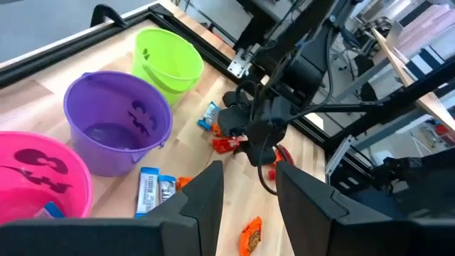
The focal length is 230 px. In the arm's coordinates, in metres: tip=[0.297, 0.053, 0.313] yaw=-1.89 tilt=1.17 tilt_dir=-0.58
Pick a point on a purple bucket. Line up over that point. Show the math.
Purple bucket: at (117, 109)
Going straight down, the gripper lands: below the picture
Error right in the picture ≈ -0.085 m
Error up in the picture ≈ 0.249 m
Picture right, in the arm's axes = (cos(yaw), sin(yaw)) = (cos(-1.89), sin(-1.89)) = (-0.314, -0.949)
Picture up, in the arm's axes = (-sin(yaw), cos(yaw)) = (0.949, -0.314)
Move = error right × picture right + error up × picture up = -0.085 × (-0.314, -0.949) + 0.249 × (0.949, -0.314) = (0.263, 0.002) m
New position = tip + move = (0.297, 0.053) + (0.263, 0.002) = (0.560, 0.055) m
Length of the move = √(0.263² + 0.002²) = 0.263 m
Lined up before moving (within 0.02 m)? 0.263 ≥ 0.02, so no
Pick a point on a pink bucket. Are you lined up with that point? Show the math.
Pink bucket: at (45, 174)
Going straight down, the gripper lands: below the picture
Error right in the picture ≈ -0.130 m
Error up in the picture ≈ 0.099 m
Picture right, in the arm's axes = (cos(yaw), sin(yaw)) = (cos(-1.89), sin(-1.89)) = (-0.314, -0.949)
Picture up, in the arm's axes = (-sin(yaw), cos(yaw)) = (0.949, -0.314)
Move = error right × picture right + error up × picture up = -0.130 × (-0.314, -0.949) + 0.099 × (0.949, -0.314) = (0.135, 0.092) m
New position = tip + move = (0.297, 0.053) + (0.135, 0.092) = (0.432, 0.145) m
Length of the move = √(0.135² + 0.092²) = 0.163 m
Lined up (within 0.02 m)? 0.163 ≥ 0.02, so no
